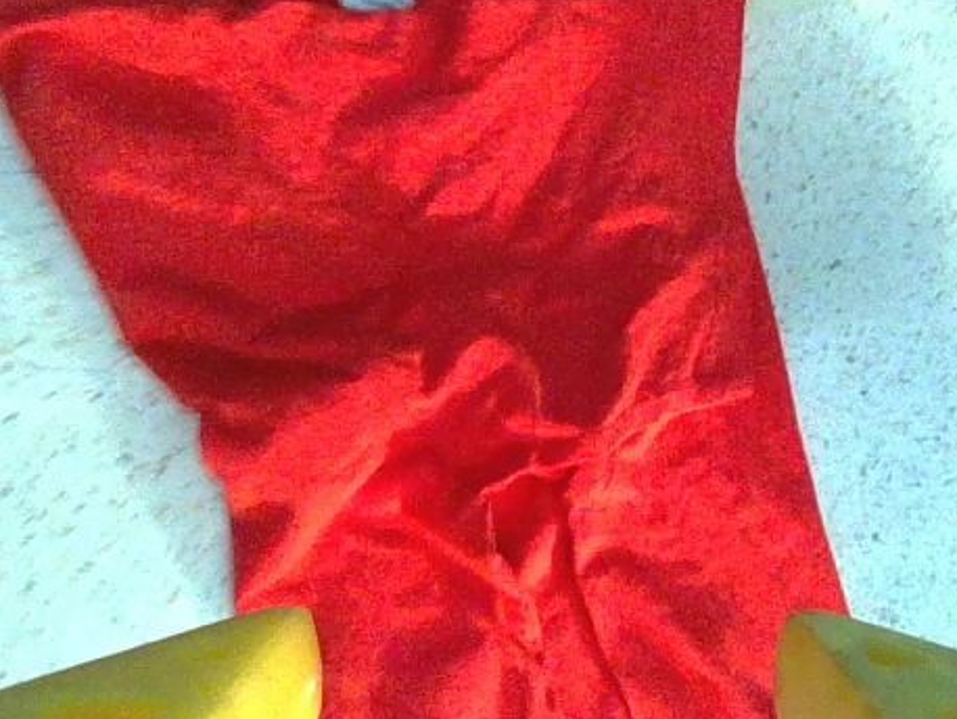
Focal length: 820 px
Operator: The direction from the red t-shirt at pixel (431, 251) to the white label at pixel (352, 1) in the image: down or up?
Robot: up
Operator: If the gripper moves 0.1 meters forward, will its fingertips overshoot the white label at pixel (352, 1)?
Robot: no
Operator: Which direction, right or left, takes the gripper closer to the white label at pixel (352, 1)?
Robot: left
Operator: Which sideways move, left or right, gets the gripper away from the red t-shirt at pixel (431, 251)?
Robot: right
